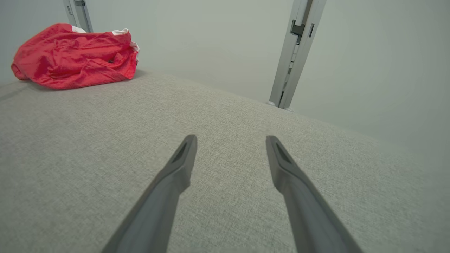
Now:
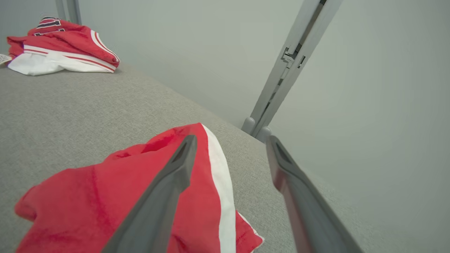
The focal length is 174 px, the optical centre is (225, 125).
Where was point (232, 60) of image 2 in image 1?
[241, 48]
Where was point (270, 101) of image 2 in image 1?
[287, 80]
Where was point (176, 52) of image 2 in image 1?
[187, 55]
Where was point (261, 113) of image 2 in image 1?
[280, 95]
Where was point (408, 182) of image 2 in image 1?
out of view
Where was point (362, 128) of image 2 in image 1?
[392, 84]
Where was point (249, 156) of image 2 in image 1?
[278, 116]
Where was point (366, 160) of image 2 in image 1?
[405, 119]
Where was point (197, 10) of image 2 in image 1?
[200, 10]
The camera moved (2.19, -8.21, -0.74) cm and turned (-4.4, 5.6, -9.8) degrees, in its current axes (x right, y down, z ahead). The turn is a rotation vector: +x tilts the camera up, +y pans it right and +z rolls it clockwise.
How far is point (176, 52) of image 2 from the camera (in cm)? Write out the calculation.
Same point in image 1: (187, 55)
Lens distortion: small
Corrected for the turn = (187, 55) rotated by (4.4, -5.6, 9.8) degrees = (182, 30)
Shift in y = 30 − 52 = -22 px
Pixels from centre = 30 − 125 = -95 px
Depth = (focal length × move down − pixels from centre × move ahead) / shift = (174 × (-8.21) − (-95) × (-0.74)) / (-22) = (-1428.54 − 70.3) / (-22) = -1498.84 / (-22) = 68.1 cm
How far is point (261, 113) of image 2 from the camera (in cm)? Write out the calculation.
Same point in image 1: (280, 95)
Lens distortion: small
Corrected for the turn = (280, 95) rotated by (4.4, -5.6, 9.8) degrees = (268, 90)
Shift in y = 90 − 113 = -23 px
Pixels from centre = 90 − 125 = -35 px
Depth = (focal length × move down − pixels from centre × move ahead) / shift = (174 × (-8.21) − (-35) × (-0.74)) / (-23) = (-1428.54 − 25.9) / (-23) = -1454.44 / (-23) = 63.2 cm
